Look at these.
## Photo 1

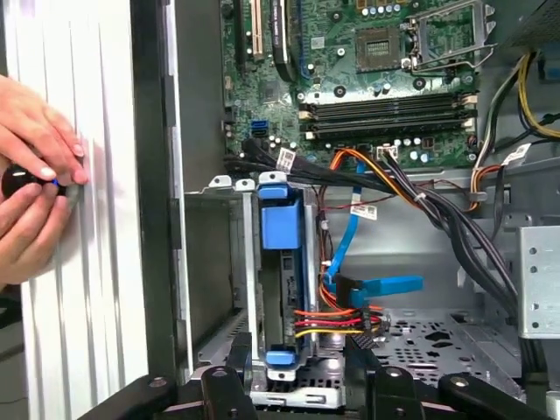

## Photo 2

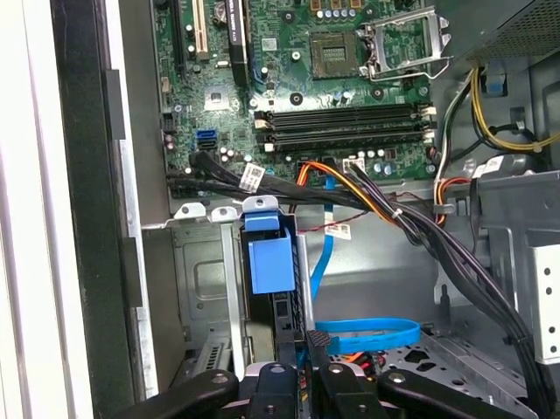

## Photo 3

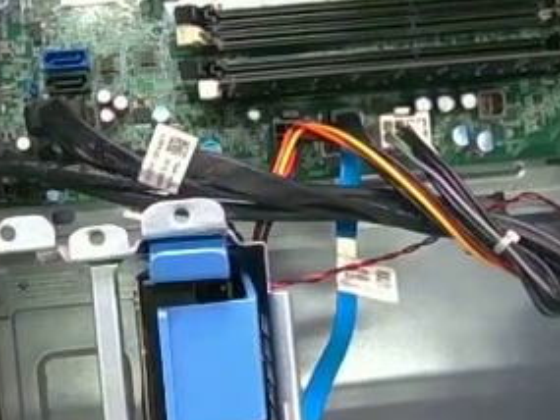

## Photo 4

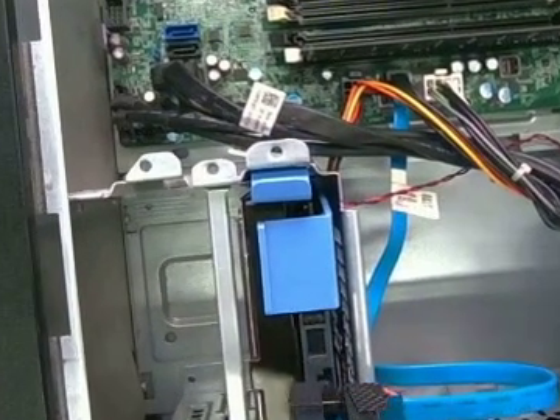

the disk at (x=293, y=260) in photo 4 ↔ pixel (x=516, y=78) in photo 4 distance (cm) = 20
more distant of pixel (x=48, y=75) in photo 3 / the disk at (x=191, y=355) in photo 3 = pixel (x=48, y=75) in photo 3
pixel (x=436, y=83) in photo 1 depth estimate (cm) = 33
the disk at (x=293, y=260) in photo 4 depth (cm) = 17
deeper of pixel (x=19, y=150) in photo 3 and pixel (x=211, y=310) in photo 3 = pixel (x=19, y=150) in photo 3
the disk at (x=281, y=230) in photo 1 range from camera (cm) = 21
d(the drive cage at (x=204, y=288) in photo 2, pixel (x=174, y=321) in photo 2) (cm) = 5
